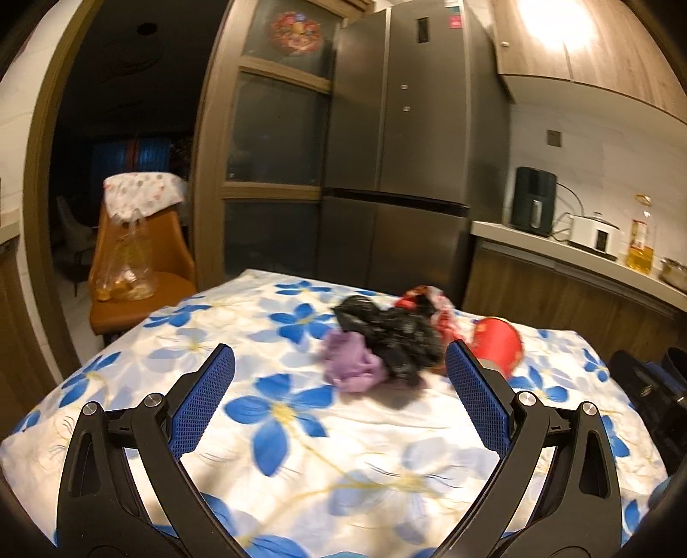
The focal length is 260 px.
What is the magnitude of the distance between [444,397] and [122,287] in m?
0.946

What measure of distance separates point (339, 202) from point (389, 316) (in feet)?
3.199

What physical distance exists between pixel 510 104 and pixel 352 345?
159.2cm

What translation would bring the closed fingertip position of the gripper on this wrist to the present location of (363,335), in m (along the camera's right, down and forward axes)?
(0.021, 0.023, 0.108)

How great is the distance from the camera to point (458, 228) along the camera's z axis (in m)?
0.790

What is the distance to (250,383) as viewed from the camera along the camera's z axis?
21.8cm

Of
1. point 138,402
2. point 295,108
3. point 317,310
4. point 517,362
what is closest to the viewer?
point 138,402

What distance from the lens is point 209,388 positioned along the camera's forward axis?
0.270 ft

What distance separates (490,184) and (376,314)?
3.305 feet

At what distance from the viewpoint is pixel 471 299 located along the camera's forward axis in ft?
2.988

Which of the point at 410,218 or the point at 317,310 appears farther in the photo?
the point at 410,218

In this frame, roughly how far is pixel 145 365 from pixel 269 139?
3.683 ft

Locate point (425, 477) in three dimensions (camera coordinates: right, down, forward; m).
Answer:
(0.063, 0.151, 0.141)

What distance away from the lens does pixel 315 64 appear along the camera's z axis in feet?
3.453

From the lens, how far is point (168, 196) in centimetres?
94.3

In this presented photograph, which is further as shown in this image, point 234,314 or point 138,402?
point 234,314

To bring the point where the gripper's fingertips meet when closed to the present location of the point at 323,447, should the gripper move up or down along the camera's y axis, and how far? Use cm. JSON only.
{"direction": "down", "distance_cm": 9.6}

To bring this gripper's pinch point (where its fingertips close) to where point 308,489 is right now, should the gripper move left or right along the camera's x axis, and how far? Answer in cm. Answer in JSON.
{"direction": "left", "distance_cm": 2.0}

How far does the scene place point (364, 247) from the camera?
1.092m

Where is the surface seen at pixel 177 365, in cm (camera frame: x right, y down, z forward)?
(-16.6, 9.4, 21.7)

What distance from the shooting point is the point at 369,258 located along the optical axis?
3.553 ft

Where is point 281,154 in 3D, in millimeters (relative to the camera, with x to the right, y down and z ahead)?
(-283, -565, 1136)

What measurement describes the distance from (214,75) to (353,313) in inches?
43.58

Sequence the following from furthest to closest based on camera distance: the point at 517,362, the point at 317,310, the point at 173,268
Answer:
1. the point at 173,268
2. the point at 317,310
3. the point at 517,362

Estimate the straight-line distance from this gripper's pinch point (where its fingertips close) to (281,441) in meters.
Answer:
0.107

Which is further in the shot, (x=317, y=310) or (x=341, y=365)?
(x=317, y=310)

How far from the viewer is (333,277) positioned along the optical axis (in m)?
1.266
